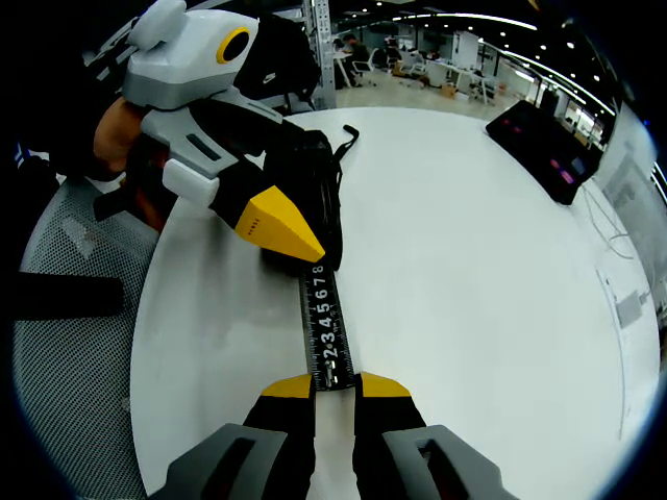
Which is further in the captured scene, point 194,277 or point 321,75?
point 321,75

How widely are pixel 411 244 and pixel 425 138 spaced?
0.233 metres

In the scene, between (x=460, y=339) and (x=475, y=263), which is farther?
(x=475, y=263)

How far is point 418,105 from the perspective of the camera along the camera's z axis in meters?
2.116

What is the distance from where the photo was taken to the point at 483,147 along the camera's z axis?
0.921 feet

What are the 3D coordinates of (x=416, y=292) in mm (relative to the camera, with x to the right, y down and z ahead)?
(59, 20, 154)

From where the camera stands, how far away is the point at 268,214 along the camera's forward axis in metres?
0.109

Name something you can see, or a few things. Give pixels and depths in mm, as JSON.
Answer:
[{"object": "dark blade", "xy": [324, 323], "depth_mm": 120}]

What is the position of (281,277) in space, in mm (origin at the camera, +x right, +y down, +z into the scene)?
(-43, 11, 173)

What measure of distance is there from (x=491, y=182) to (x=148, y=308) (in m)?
0.430

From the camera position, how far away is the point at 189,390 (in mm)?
123

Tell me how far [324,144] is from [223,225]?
0.466ft

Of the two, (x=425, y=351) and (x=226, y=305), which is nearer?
(x=425, y=351)

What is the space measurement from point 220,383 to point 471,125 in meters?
0.577

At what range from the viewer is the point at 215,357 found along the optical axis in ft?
0.453

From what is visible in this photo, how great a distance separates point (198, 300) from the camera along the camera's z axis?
0.166 meters

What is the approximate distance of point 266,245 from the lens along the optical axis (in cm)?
12.1

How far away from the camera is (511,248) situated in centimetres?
16.7
